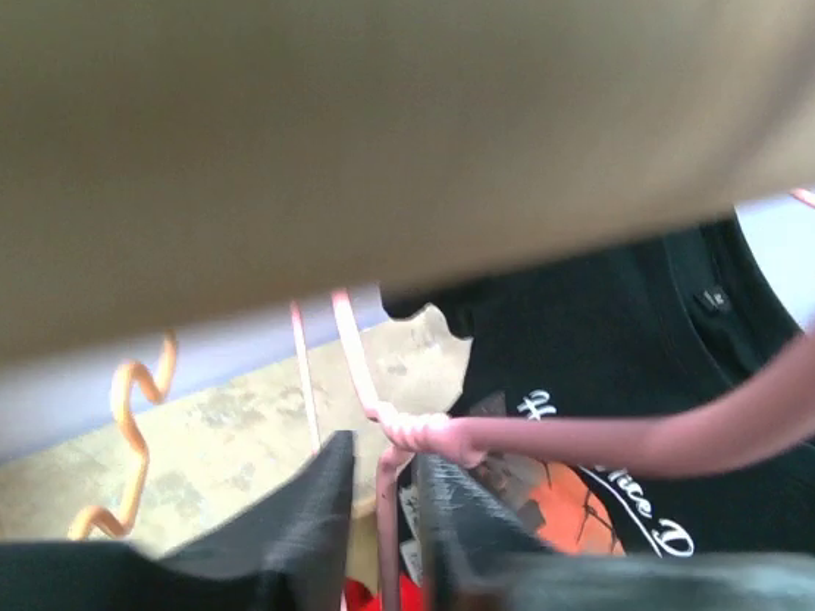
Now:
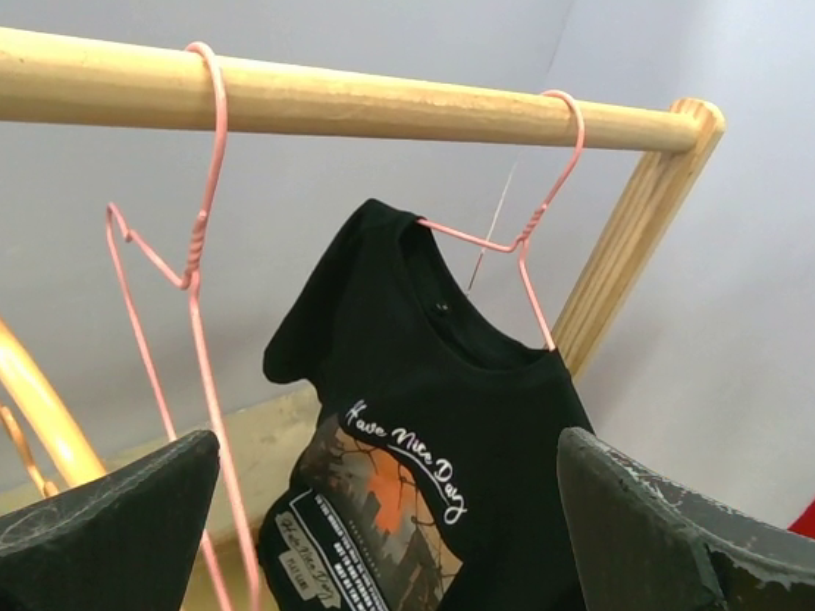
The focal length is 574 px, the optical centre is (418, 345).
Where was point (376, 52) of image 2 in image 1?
out of view
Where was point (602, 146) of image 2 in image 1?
out of view
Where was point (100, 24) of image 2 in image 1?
out of view
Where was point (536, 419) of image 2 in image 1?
out of view
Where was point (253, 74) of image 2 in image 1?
out of view
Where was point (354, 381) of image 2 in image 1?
[536, 362]
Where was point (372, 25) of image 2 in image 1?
out of view
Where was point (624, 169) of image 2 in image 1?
out of view
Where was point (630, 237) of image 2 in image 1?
out of view
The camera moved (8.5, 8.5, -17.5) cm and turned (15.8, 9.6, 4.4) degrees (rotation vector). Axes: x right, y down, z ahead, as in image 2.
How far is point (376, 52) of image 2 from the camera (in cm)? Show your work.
Match in image 1: out of view, so can't triangulate
Estimated depth ≈ 64.9 cm
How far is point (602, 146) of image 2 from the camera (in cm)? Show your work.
Match in image 1: out of view, so can't triangulate
Estimated depth ≈ 37.6 cm
